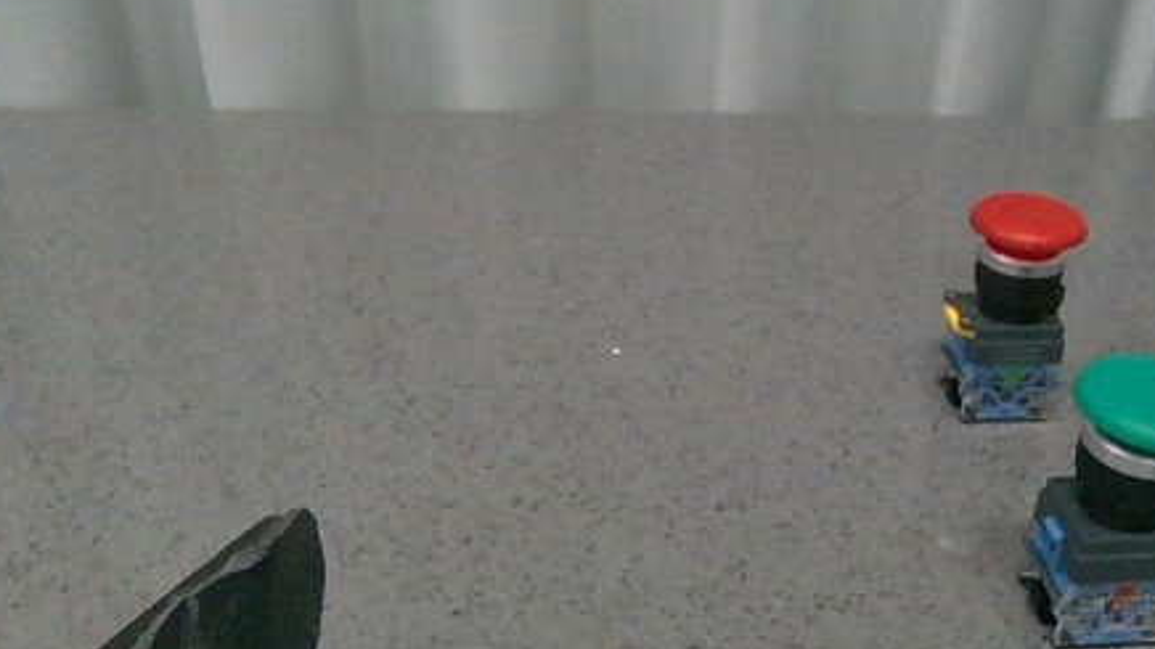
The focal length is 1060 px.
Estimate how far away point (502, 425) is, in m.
0.376
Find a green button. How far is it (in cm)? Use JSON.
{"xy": [1153, 403], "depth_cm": 26.0}
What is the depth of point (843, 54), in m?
0.666
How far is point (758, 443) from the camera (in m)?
0.367
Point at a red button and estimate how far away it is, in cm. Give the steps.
Position in the image: (1029, 229)
Endpoints: (973, 226), (1087, 226)
Span in the image = 1087 - 973 = 114 px
Actual span ≈ 3.7 cm
Depth = focal length * actual span / span in the image = 1060 * 3.7 / 114 = 34.4 cm
